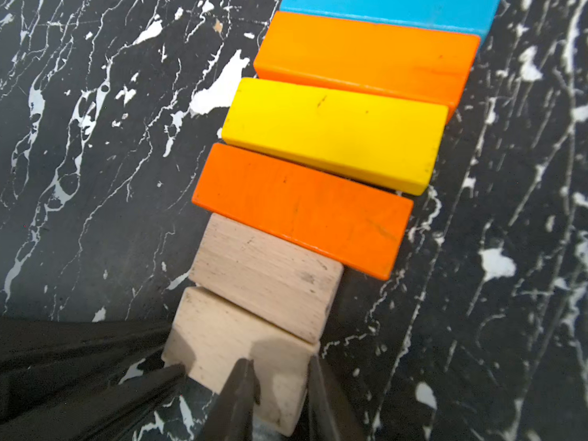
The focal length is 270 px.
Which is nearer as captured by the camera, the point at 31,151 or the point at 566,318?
the point at 566,318

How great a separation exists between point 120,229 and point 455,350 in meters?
0.164

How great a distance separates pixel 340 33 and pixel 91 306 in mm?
174

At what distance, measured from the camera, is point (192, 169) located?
14.0 centimetres

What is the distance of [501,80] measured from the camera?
0.113 m

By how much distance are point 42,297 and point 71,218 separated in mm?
44

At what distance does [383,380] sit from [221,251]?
7.6 centimetres

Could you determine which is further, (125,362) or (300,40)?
(300,40)

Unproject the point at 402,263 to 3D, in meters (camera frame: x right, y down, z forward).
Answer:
(0.043, 0.016, 0.107)

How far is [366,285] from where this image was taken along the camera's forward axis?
4.27 inches

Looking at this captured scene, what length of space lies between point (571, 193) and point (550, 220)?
0.47 inches

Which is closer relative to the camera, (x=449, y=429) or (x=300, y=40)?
(x=449, y=429)

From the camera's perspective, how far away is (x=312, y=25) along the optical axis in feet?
0.381

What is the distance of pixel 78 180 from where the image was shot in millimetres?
158

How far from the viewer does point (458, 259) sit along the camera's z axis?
103mm

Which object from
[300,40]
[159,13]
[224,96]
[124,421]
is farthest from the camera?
[159,13]

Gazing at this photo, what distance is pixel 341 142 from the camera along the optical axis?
0.103 meters

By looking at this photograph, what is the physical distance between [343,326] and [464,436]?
5.0cm

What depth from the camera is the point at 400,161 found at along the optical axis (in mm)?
96

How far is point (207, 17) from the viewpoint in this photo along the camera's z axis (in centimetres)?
16.0

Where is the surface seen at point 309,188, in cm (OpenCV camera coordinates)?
(0.6, -1.1, 10.2)

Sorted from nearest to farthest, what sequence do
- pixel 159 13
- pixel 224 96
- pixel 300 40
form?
pixel 300 40 → pixel 224 96 → pixel 159 13

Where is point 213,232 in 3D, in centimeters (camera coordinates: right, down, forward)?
(-3.3, 0.5, 10.7)
